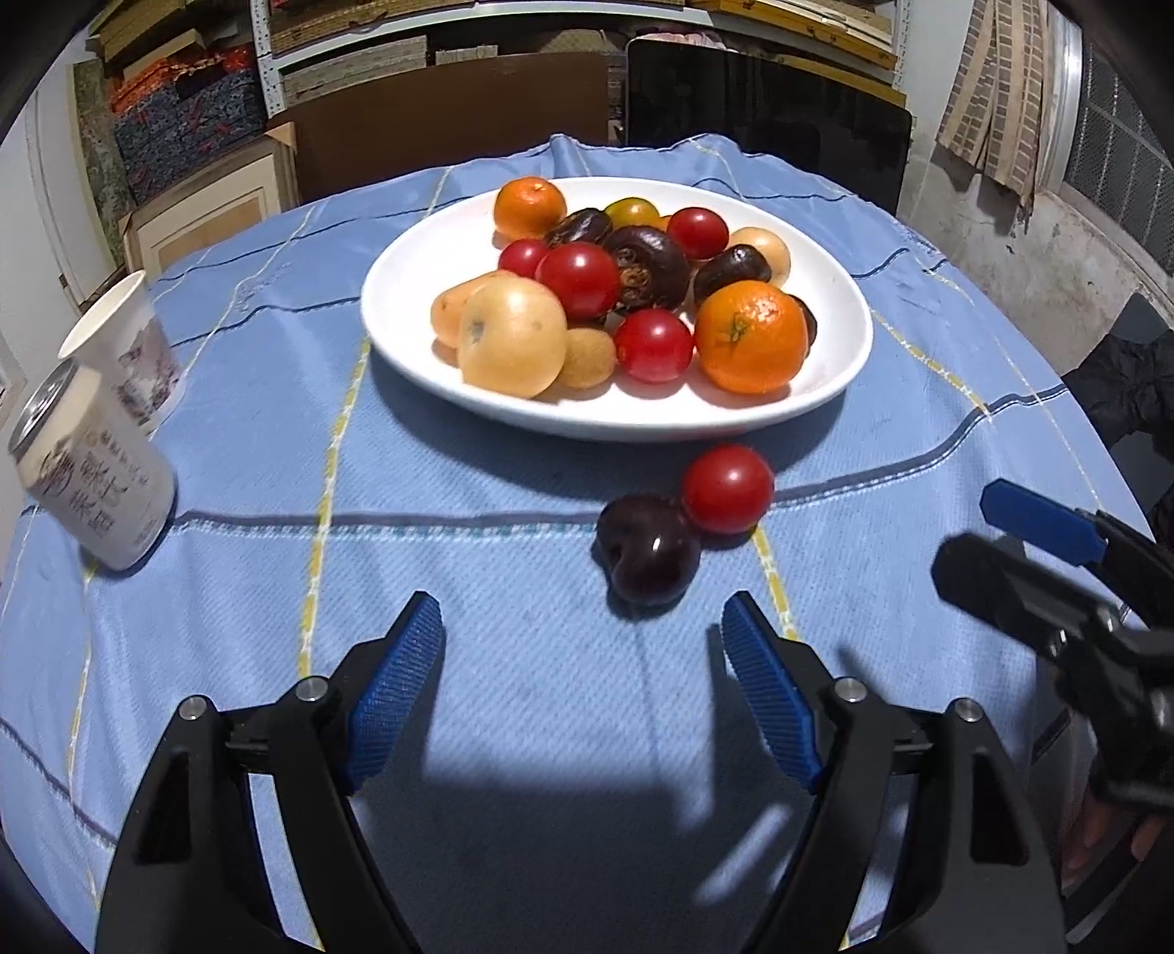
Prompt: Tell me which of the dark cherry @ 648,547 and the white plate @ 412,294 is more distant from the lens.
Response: I'd go with the white plate.

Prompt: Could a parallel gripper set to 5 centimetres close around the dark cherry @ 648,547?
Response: Yes.

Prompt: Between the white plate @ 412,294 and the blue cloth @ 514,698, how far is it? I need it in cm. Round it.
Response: That's roughly 19 centimetres.

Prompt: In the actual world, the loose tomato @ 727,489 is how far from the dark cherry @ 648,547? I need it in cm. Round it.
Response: Best guess: 3 centimetres.

